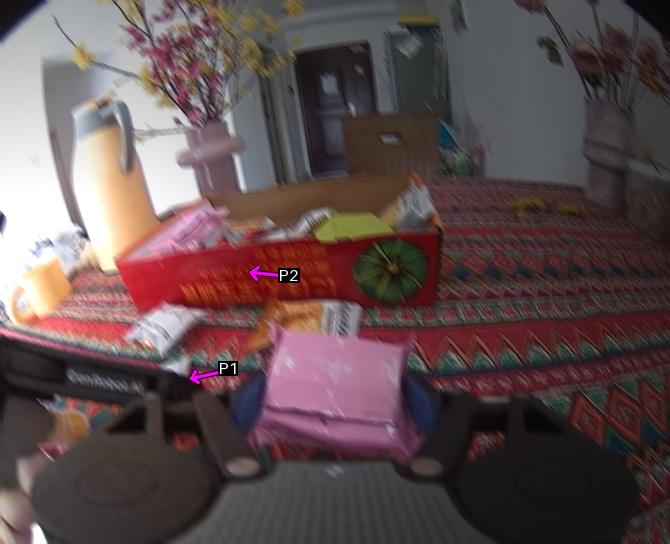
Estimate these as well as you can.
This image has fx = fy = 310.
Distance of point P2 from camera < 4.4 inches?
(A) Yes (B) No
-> B
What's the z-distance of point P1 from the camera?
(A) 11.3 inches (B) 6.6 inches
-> B
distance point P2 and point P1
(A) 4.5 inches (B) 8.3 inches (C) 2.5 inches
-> A
